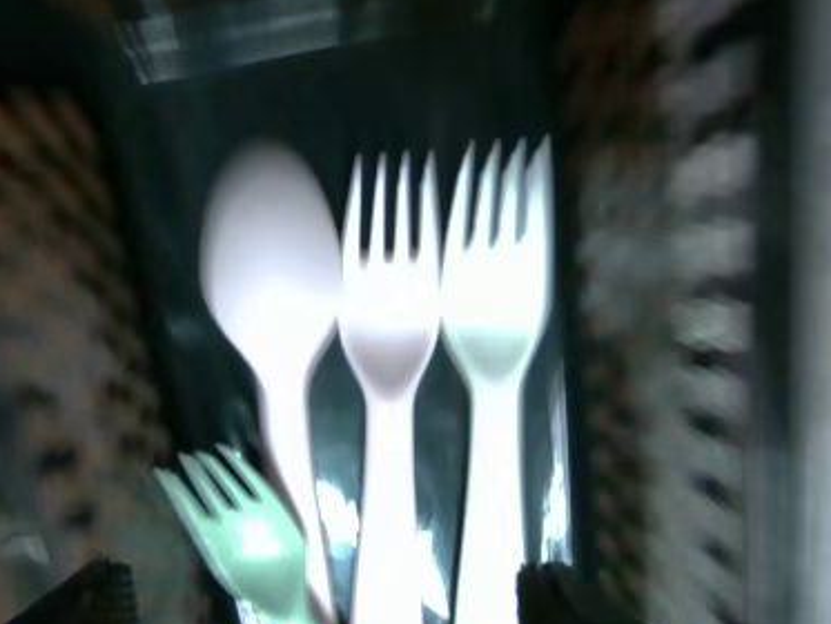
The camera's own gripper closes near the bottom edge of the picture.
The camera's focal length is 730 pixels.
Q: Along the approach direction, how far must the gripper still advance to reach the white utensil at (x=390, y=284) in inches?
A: 4.3
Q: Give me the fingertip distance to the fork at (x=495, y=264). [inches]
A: 4.7
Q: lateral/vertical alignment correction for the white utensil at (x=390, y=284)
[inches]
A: right by 0.8, up by 0.1
